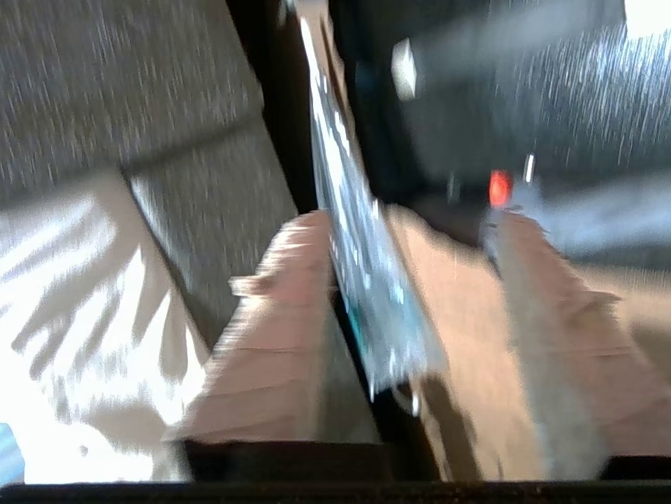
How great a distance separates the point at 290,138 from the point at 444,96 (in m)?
0.503

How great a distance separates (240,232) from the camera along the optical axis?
2.279 ft

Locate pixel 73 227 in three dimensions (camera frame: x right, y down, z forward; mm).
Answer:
(-335, -31, 599)

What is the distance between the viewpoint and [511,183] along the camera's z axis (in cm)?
24.4

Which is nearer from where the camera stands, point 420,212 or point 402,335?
point 420,212

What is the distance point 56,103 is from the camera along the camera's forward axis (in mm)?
548

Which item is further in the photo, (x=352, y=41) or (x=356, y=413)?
(x=356, y=413)

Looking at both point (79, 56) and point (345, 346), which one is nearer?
point (79, 56)

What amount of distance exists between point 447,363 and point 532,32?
597 mm

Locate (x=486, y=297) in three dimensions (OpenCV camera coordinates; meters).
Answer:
(0.196, 0.059, 0.571)

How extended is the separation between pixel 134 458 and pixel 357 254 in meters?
0.434

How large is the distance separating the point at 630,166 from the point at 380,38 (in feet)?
0.587

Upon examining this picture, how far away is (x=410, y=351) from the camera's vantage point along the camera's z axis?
732mm

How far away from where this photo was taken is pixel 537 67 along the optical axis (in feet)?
0.665

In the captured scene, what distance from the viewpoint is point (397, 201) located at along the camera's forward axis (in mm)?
351

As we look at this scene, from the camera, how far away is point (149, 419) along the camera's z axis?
2.169ft

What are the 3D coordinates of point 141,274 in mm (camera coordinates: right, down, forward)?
(-266, 31, 640)

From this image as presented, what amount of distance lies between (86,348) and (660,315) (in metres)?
0.670

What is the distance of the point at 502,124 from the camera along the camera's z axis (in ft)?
0.769

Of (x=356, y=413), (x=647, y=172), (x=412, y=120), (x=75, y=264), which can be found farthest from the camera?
(x=356, y=413)

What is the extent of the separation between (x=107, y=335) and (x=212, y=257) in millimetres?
172

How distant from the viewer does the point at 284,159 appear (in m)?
0.742

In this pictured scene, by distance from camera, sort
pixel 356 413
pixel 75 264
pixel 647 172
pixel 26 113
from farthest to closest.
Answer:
1. pixel 356 413
2. pixel 75 264
3. pixel 26 113
4. pixel 647 172
